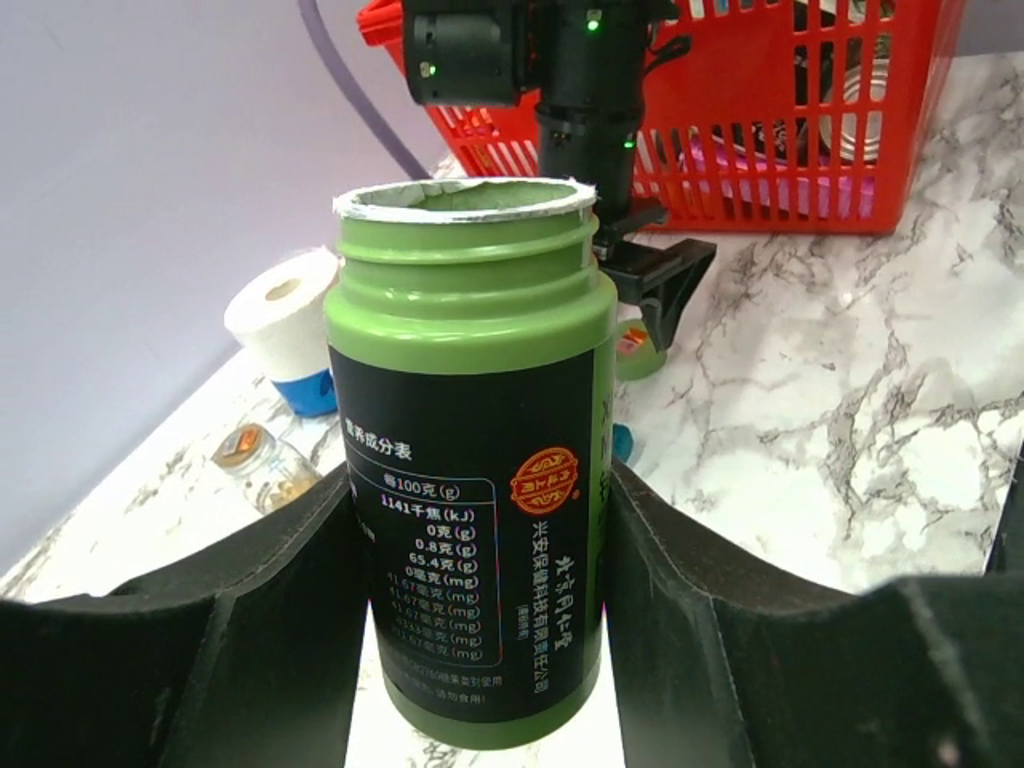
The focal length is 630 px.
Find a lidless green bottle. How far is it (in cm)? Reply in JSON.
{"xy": [471, 308], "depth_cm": 8.8}
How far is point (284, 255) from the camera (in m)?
0.75
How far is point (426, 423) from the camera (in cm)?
9.3
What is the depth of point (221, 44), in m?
0.64
